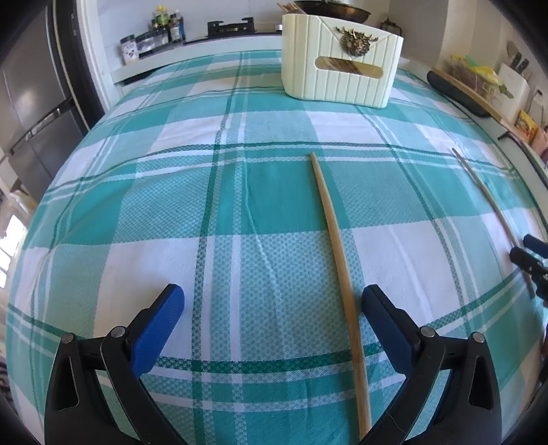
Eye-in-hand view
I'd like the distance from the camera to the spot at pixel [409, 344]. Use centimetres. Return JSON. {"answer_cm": 5.6}
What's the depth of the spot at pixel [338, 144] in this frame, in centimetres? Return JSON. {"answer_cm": 18.6}
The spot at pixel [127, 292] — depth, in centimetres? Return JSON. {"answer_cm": 10.6}
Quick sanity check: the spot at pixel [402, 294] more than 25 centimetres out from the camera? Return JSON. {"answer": false}
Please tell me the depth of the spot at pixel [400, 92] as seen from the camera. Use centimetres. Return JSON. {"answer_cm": 32.0}
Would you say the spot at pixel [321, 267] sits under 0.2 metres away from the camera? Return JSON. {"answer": true}
